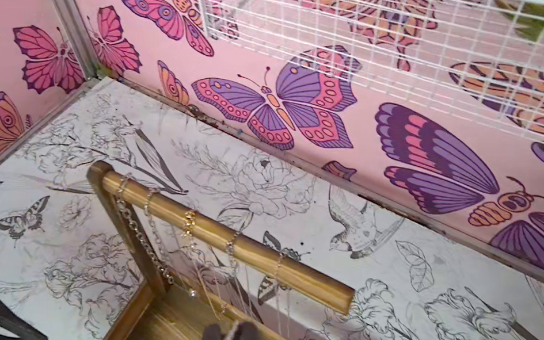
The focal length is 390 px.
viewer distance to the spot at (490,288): 53.3 centimeters
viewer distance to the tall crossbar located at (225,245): 29.5 centimeters
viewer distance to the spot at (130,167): 65.1 centimeters
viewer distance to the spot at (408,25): 42.8 centimeters
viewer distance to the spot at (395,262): 55.2 centimeters
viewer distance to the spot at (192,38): 61.8 centimeters
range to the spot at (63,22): 73.6 centimeters
